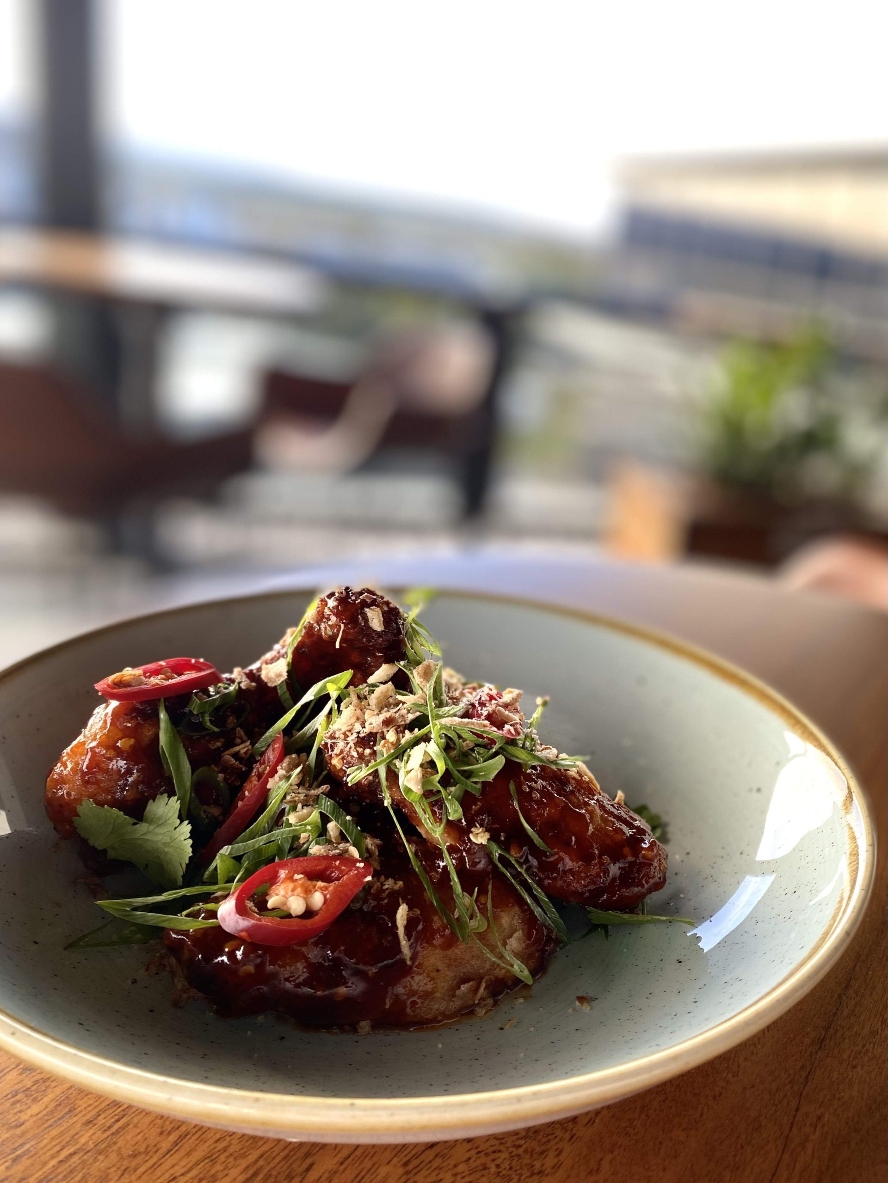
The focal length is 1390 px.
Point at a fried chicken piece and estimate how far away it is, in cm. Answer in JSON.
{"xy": [373, 956], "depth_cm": 32.5}
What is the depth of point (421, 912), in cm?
32.8
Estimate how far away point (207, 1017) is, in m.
0.33
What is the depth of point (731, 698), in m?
0.37
